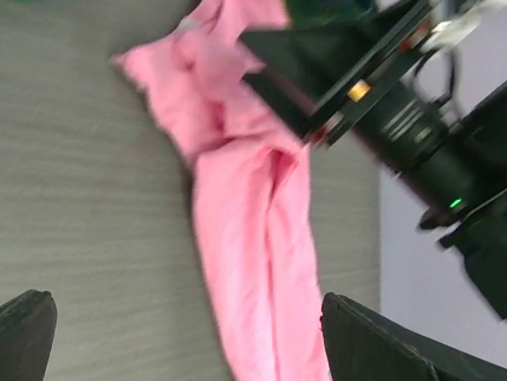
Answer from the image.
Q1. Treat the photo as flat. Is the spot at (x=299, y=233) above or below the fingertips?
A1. Above.

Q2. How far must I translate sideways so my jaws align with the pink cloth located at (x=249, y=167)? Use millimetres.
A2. 65 millimetres to the right.

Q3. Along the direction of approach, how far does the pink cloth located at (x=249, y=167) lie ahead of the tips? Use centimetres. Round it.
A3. 32 centimetres.

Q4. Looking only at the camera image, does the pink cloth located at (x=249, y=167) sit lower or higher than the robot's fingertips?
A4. Higher.

